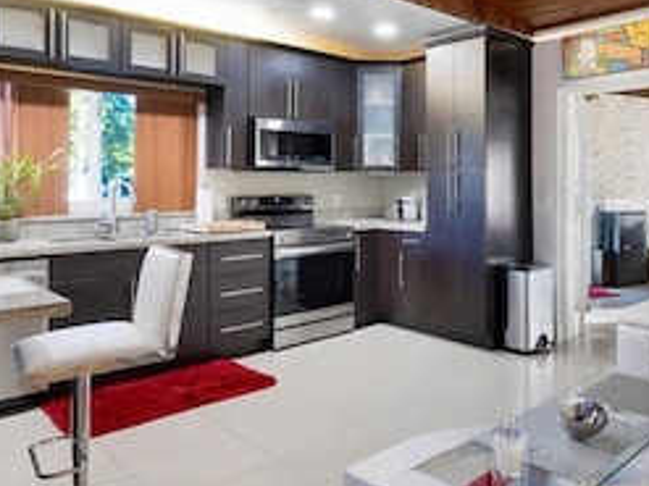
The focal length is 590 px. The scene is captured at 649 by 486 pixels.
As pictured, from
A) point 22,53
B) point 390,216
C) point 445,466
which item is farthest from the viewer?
point 390,216

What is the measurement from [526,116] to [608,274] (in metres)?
3.22

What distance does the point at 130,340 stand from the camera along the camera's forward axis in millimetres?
2484

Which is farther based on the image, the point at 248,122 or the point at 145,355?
the point at 248,122

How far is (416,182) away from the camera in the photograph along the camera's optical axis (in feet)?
18.1

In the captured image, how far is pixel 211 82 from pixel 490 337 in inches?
110

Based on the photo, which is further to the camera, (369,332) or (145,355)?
(369,332)

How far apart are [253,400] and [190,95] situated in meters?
2.40

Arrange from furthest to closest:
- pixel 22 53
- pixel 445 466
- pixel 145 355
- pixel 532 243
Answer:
1. pixel 532 243
2. pixel 22 53
3. pixel 145 355
4. pixel 445 466

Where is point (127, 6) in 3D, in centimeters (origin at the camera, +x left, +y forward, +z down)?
(129, 438, -167)

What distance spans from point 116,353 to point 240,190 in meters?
2.71

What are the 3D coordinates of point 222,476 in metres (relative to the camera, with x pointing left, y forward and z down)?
(0.38, 2.77, 0.97)

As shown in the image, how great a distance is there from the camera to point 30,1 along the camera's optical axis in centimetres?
388

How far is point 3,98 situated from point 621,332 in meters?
3.98

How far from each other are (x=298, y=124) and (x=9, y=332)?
234 cm

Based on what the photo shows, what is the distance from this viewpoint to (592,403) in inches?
81.5

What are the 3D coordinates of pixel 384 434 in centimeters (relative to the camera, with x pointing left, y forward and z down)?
(-35, 304, 94)

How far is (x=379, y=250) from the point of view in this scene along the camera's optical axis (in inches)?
201

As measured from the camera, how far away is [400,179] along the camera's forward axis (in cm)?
566

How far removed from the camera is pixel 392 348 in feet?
14.8

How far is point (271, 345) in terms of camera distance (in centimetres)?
463

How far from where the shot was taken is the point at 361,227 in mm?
5052

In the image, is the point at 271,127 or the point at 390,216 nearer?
the point at 271,127
